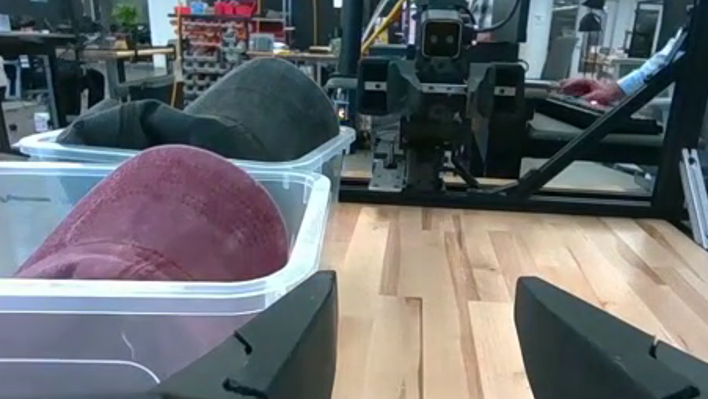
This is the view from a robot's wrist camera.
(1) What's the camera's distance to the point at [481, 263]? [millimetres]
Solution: Close to 592 mm.
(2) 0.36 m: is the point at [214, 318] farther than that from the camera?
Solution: no
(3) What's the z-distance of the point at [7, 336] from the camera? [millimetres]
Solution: I'd say 216 mm.
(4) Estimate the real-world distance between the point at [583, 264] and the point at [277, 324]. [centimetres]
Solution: Roughly 59.1 cm in a straight line.
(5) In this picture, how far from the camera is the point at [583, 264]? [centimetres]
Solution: That's 59.2 cm.
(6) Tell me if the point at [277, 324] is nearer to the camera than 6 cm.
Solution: no
